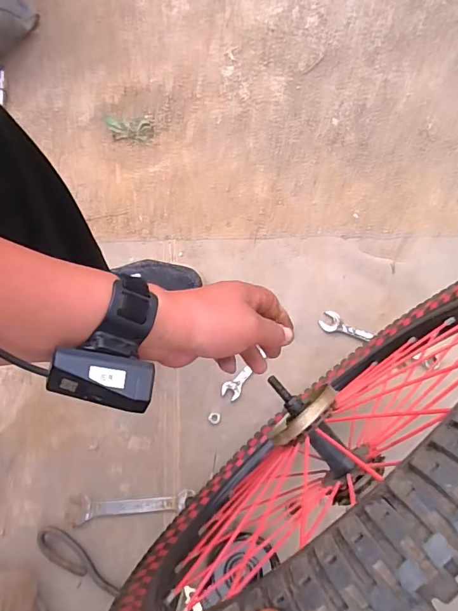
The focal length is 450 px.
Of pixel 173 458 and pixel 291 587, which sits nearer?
pixel 291 587

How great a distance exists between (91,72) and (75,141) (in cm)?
17.5

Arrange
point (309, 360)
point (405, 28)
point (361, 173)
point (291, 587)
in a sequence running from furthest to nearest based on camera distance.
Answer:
point (405, 28) → point (361, 173) → point (309, 360) → point (291, 587)

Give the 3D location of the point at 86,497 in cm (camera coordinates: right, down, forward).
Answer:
(-19.9, 26.9, 62.8)

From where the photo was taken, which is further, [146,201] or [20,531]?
[146,201]

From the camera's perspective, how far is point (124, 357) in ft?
1.056

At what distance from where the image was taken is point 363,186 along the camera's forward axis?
833mm

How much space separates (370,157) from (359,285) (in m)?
0.267

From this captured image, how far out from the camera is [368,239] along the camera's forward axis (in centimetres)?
79.6

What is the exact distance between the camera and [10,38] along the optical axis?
0.873 m

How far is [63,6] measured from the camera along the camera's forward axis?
96.8 centimetres

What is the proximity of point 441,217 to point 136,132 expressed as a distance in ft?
1.955

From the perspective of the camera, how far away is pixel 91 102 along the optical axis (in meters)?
0.879

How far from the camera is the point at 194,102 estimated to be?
892mm

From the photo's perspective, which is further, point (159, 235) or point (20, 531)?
point (159, 235)

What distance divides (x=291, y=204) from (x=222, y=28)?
1.440ft

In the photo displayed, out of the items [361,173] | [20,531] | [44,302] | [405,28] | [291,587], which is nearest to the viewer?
[291,587]

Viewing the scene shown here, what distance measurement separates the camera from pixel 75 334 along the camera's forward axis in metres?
0.317

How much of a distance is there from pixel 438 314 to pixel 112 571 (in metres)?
0.529

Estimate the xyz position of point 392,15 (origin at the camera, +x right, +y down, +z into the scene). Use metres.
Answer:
(0.350, -0.620, 0.960)

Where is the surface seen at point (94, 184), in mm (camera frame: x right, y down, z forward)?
(-245, -220, 816)

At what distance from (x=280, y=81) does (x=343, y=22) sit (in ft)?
0.682

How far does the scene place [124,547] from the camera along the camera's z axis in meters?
0.614
